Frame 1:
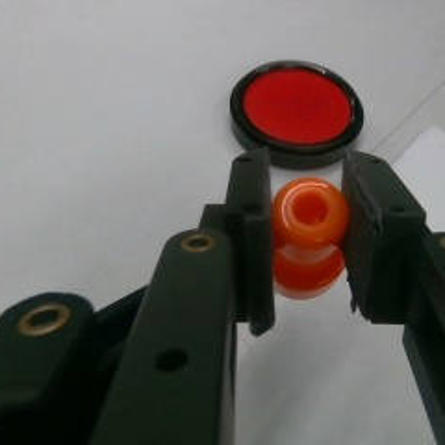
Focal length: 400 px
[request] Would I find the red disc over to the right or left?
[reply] Right
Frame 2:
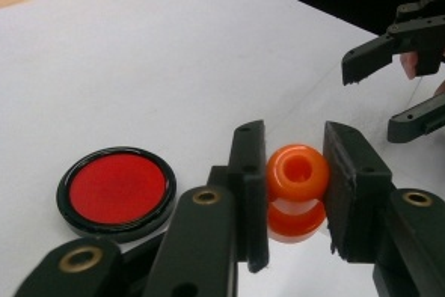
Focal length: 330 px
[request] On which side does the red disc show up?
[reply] Left
